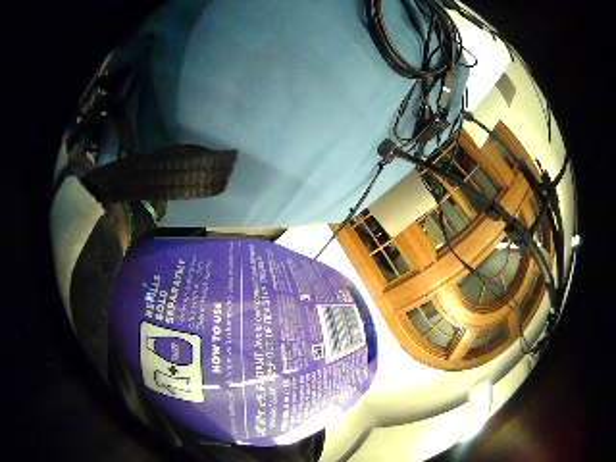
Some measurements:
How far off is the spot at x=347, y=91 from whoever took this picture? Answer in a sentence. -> Seen from the camera, the spot at x=347, y=91 lies at a depth of 11.7 cm.
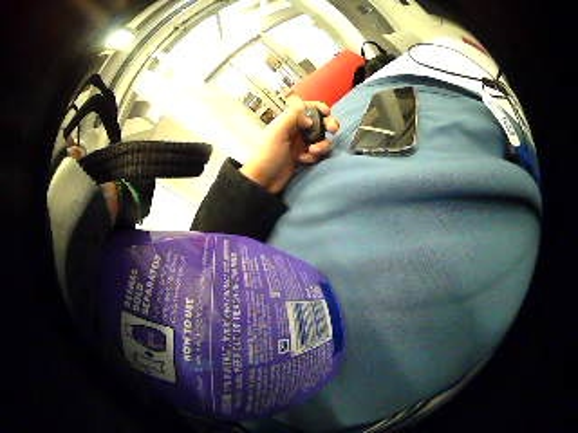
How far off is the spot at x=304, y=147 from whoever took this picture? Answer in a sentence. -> Seen from the camera, the spot at x=304, y=147 lies at a depth of 23.7 cm.
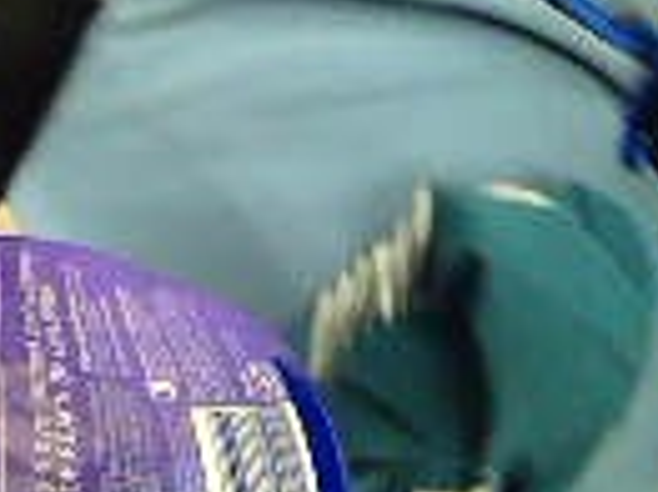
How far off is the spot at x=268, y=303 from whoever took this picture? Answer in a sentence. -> Seen from the camera, the spot at x=268, y=303 lies at a depth of 19.0 cm.
